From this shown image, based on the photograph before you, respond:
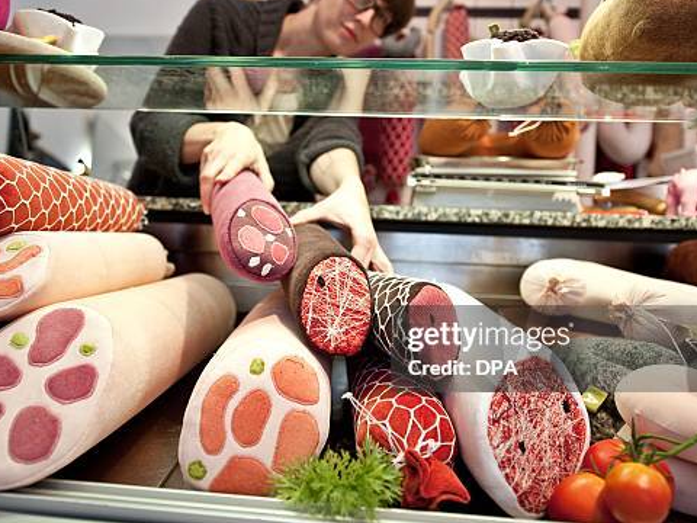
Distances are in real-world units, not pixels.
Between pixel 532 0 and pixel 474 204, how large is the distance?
1.47 metres

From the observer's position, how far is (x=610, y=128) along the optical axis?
209 centimetres

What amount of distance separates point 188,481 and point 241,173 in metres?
0.46

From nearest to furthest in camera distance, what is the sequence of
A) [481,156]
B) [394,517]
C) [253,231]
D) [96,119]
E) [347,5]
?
[394,517], [253,231], [481,156], [347,5], [96,119]

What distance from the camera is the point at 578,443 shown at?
2.04ft

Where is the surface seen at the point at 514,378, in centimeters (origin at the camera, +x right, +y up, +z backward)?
(17, -12, -61)

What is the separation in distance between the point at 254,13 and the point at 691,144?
1.39 meters

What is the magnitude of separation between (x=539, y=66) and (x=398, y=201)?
141 centimetres

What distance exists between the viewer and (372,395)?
2.21 ft

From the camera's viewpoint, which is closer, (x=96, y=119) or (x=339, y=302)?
(x=339, y=302)

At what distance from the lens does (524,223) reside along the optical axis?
1249mm

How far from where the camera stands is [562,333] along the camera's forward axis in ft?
2.19

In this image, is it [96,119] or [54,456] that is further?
[96,119]

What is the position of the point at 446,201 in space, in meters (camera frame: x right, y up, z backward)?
(0.22, 0.14, -1.33)

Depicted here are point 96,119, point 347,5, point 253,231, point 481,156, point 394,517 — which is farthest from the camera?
point 96,119

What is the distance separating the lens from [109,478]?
2.08ft

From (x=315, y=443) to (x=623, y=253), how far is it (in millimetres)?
950

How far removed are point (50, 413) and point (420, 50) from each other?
2088mm

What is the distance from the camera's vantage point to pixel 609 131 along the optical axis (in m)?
2.10

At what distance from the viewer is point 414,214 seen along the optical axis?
4.12 ft

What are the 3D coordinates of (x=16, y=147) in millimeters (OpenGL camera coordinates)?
(-1122, 386, -1919)

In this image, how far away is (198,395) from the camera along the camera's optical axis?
0.60 metres
